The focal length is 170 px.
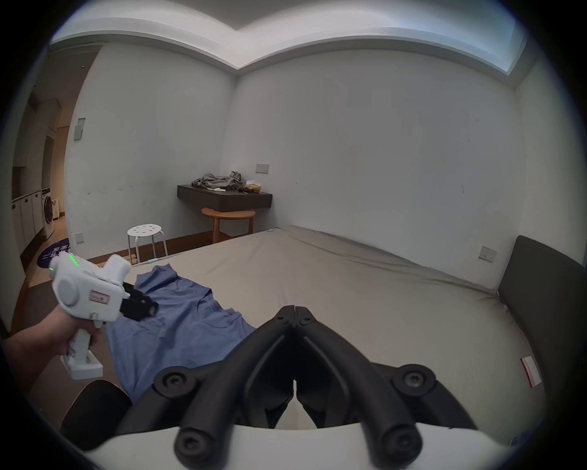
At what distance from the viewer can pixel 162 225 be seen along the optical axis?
1.646 meters

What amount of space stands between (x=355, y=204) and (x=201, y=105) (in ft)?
6.803

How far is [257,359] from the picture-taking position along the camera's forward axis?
0.061 m

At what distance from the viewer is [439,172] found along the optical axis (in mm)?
898

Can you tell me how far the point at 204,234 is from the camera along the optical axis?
2175 mm

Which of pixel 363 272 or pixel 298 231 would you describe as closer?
pixel 363 272

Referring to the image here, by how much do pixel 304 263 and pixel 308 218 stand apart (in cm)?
71.0

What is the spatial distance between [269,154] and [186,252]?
4.199 ft

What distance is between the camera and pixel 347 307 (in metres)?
0.592

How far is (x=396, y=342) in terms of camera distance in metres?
0.421

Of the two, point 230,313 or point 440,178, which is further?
point 440,178

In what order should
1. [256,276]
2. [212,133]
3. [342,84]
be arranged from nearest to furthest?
[256,276] → [342,84] → [212,133]

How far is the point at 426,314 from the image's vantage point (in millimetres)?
551

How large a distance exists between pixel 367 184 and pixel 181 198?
6.057 ft

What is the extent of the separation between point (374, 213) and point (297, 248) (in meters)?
0.662

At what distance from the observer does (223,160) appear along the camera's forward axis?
2003mm

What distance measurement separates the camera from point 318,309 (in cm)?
56.6

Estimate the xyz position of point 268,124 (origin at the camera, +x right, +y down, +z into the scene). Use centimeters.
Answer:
(-25.9, -115.2, 157.2)

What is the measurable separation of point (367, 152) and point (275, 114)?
1037 mm

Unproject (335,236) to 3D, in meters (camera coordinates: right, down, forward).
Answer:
(0.346, 0.007, 1.402)

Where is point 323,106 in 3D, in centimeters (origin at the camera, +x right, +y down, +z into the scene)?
(26.8, -113.1, 124.5)

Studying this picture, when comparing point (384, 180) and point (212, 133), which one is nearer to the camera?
point (384, 180)

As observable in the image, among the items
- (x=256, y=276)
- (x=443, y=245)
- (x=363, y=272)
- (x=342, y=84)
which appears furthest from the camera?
(x=342, y=84)
